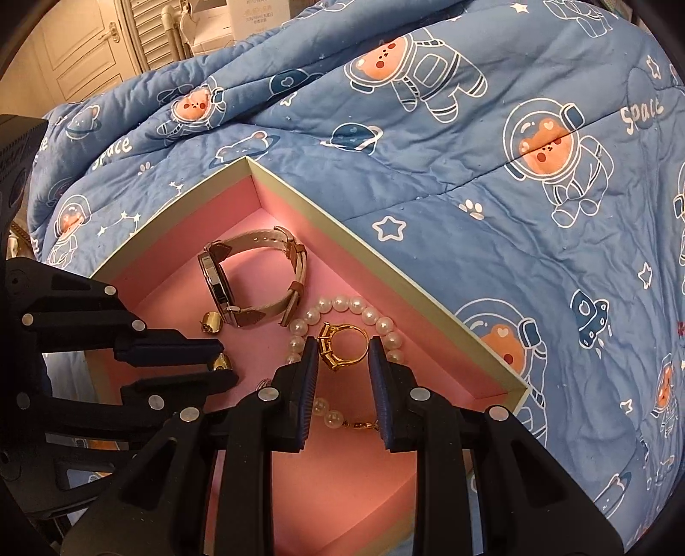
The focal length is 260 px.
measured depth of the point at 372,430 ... 12 centimetres.
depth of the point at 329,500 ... 10 centimetres.
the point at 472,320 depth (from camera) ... 14 centimetres.
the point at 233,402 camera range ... 12 centimetres.
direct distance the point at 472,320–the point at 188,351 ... 16 centimetres.
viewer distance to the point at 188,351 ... 11 centimetres.
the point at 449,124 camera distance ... 17 centimetres.
